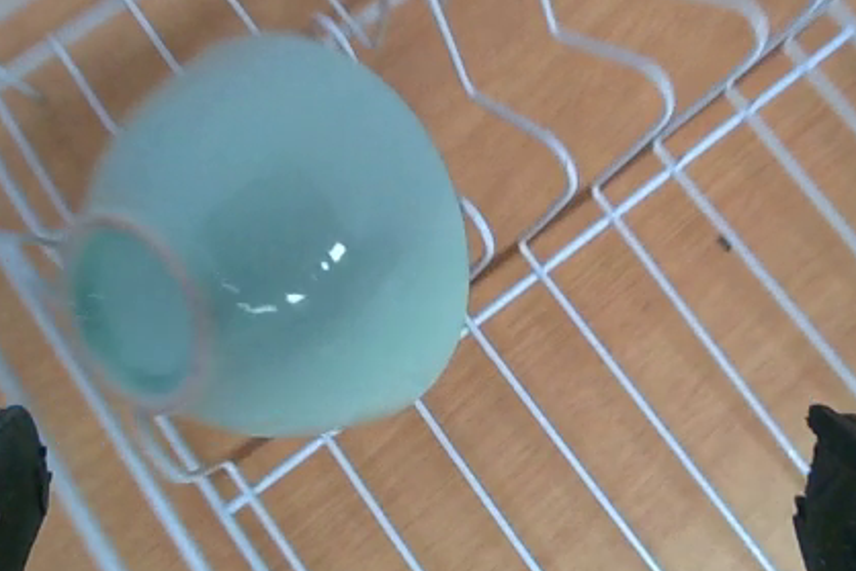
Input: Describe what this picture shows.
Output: A pale green bowl rests tilted on its side in a white wire rack on a wood-grain surface, with dark gripper fingertips at the left and right edges.
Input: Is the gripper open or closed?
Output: The gripper is open.
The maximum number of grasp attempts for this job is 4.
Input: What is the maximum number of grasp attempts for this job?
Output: The maximum is 4 grasp attempts.
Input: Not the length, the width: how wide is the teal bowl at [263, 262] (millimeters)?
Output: 101 mm
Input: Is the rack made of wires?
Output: Yes, it is.
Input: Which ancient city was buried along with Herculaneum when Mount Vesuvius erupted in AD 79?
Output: Pompeii
